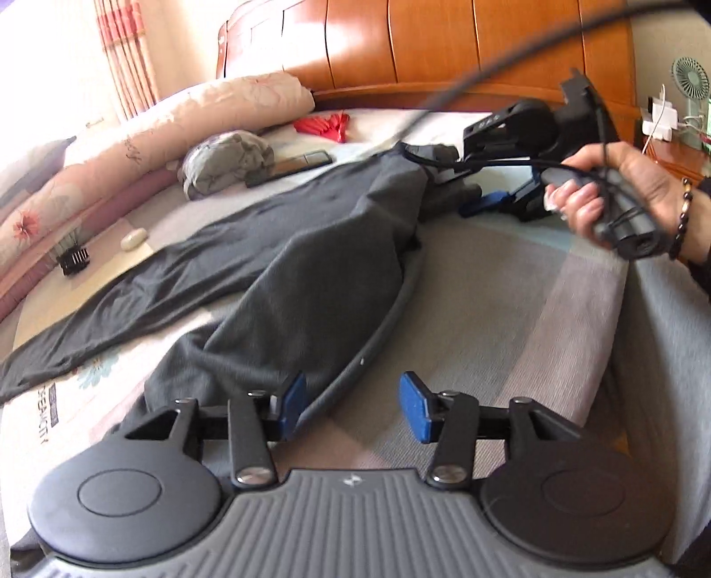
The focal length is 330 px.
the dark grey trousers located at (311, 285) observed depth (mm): 215
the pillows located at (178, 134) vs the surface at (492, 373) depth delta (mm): 478
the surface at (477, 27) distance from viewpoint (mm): 531
